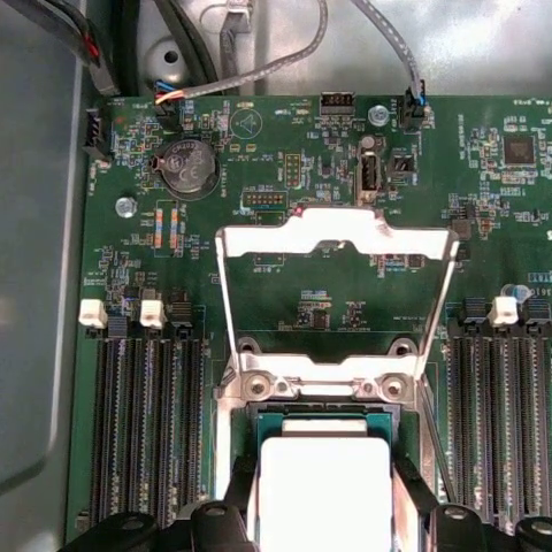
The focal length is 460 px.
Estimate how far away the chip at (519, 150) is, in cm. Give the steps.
Physical size ≈ 1.1 cm
Edges: (519, 135), (519, 165)
Size in pixels = 165 − 135 = 30 px
Distance from the camera = focal length × physical size / size in pixels = 460 × 1.1 / 30 = 16.9 cm
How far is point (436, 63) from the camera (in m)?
0.19
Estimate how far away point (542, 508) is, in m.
0.15
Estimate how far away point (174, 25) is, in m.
0.19
